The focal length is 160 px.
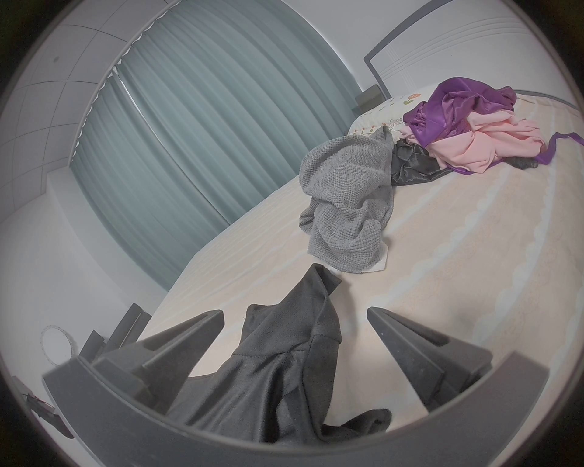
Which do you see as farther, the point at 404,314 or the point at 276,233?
the point at 276,233

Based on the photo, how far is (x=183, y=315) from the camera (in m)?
0.372

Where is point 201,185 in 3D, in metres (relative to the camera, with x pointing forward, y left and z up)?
(1.296, 0.831, 0.450)

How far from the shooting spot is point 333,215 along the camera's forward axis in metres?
0.176

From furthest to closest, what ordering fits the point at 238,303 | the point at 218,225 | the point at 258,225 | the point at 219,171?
the point at 218,225 > the point at 219,171 > the point at 258,225 > the point at 238,303

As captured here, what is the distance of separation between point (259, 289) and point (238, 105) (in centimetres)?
141.8

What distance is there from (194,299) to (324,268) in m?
0.439

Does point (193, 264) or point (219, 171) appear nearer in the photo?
point (193, 264)

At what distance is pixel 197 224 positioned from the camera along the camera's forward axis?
1.462m

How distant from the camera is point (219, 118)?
1.056 metres

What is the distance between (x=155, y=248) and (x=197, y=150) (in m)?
1.318

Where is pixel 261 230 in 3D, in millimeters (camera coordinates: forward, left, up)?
(519, 102, 12)

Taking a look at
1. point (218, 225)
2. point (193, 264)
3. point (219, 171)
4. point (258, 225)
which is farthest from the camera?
point (218, 225)

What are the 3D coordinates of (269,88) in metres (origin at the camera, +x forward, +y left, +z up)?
(0.979, 0.174, 1.166)

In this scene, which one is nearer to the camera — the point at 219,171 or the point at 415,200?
the point at 415,200

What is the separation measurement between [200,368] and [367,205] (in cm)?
33.2

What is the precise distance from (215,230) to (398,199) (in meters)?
1.588

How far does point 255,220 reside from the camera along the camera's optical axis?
0.704 metres

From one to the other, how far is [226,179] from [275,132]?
58.2cm

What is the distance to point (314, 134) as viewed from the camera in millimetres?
1177

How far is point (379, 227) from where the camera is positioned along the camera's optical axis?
142mm

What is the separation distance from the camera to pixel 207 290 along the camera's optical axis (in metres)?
0.401

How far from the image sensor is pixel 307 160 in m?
0.239
